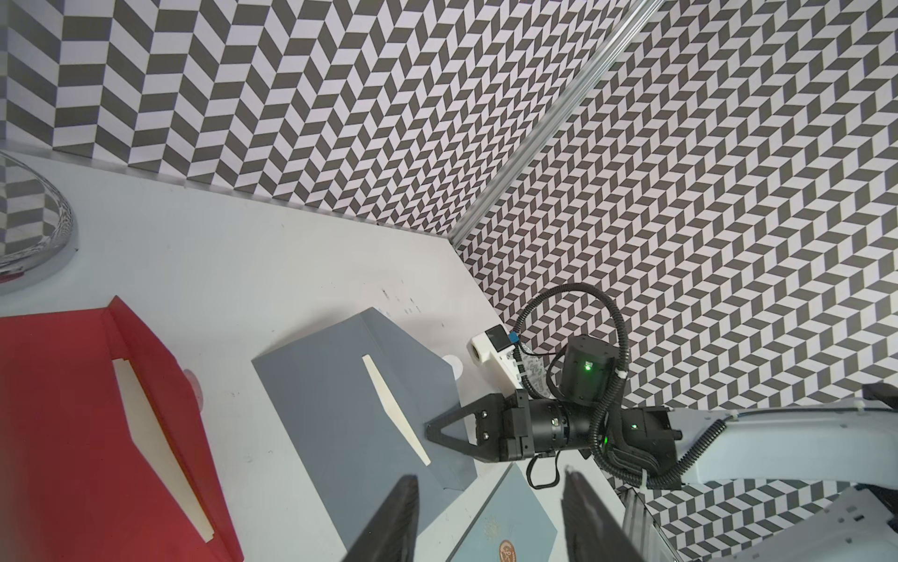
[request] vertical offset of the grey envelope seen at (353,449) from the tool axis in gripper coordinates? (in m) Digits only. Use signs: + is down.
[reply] 0.181
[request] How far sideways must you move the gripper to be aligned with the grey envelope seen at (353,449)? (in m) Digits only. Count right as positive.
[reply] -0.123
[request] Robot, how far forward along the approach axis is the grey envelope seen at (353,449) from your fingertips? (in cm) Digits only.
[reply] 15.8
